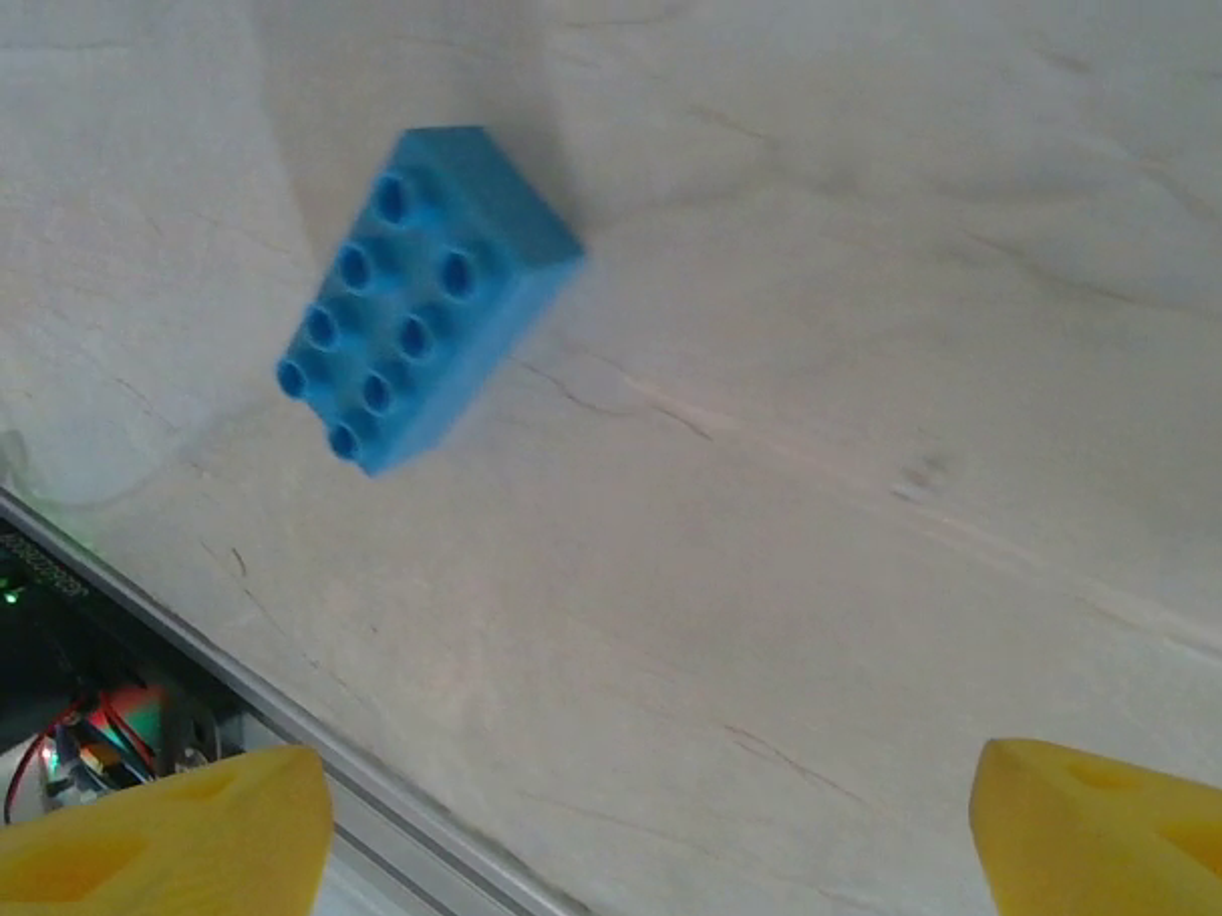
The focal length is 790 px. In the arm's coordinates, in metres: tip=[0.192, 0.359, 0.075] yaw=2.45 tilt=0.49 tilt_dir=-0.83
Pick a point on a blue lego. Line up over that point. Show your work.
Blue lego: pixel (453, 256)
Where the gripper would land: (805, 559)
Gap right in the picture ~ -0.055 m
Gap up in the picture ~ 0.053 m
Picture right, in the arm's axes = (cos(yaw), sin(yaw)) = (cos(2.45), sin(2.45)) = (-0.770, 0.638)
Picture up, in the arm's axes = (-sin(yaw), cos(yaw)) = (-0.638, -0.770)
Move = gap right * picture right + gap up * picture up = -0.055 * (-0.770, 0.638) + 0.053 * (-0.638, -0.770) = (0.009, -0.076) m
Goal = tip + move = (0.192, 0.359) + (0.009, -0.076) = (0.201, 0.283) m
Distance to move = sqrt(0.009**2 + (-0.076)**2) = 0.077 m
Lined up before moving (within 0.02 m)? 0.077 >= 0.02, so no
